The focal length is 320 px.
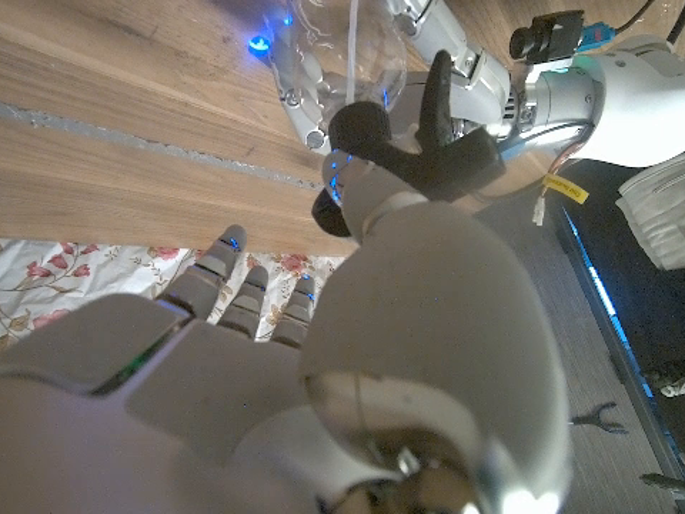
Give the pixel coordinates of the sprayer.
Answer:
(434, 152)

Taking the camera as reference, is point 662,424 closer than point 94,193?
No

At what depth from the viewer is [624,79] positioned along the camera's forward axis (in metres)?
0.266

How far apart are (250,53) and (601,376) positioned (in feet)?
6.590

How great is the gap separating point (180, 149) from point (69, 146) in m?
0.107

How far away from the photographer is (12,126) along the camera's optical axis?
0.913 feet

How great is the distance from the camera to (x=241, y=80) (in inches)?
12.37

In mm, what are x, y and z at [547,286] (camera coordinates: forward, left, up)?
(1783, -1088, -148)

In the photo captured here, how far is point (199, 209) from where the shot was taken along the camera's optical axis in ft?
1.627

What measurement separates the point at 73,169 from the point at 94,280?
0.678 ft

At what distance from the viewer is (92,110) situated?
290 mm

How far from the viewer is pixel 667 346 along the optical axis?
1309 millimetres

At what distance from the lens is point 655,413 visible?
1451mm

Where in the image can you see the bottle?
[344,44]

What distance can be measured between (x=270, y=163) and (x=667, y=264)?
101.4 centimetres

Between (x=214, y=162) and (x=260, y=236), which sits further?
(x=260, y=236)

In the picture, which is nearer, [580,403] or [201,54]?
[201,54]

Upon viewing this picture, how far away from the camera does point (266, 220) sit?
59.6 cm

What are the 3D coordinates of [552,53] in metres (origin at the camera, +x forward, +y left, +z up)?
(0.249, -0.153, 0.137)
